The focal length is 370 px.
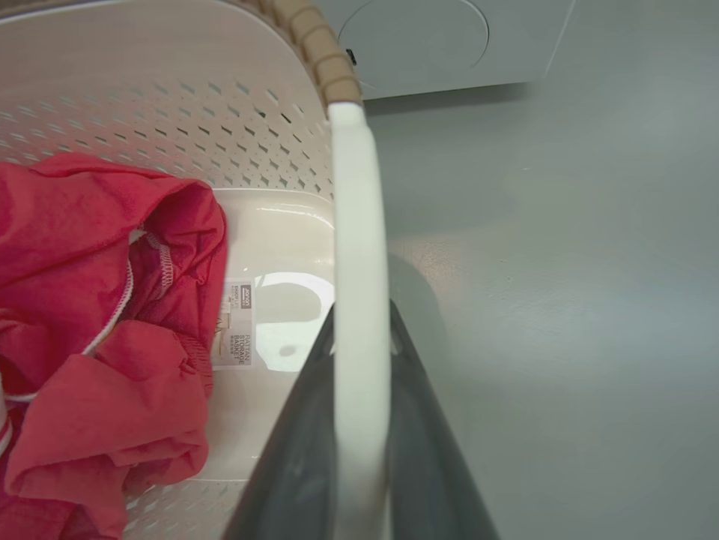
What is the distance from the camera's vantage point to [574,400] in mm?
190

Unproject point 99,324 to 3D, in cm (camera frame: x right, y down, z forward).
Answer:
(-13.5, 2.8, 19.3)

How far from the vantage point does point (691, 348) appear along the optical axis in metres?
0.18

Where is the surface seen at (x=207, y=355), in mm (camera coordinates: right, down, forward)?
(-91, 51, 219)

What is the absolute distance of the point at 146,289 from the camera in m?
0.22

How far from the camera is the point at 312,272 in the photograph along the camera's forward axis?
23.4 cm

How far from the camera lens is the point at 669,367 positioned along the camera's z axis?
0.18 meters

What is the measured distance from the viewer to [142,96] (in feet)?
0.64

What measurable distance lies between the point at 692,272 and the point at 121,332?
0.996ft

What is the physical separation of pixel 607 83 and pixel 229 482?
31.8cm

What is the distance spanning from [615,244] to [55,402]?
0.28 meters

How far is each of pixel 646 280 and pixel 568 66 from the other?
134 millimetres

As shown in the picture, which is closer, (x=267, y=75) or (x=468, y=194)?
(x=267, y=75)

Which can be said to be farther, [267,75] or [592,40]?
[592,40]

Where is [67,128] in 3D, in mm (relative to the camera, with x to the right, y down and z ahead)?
(-162, -78, 213)

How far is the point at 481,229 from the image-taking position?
222 mm

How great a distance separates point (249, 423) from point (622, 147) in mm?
270

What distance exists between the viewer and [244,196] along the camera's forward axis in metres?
0.25

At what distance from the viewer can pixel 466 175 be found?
229 mm

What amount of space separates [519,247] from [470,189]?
4.7 centimetres

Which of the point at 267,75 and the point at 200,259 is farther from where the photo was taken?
the point at 200,259
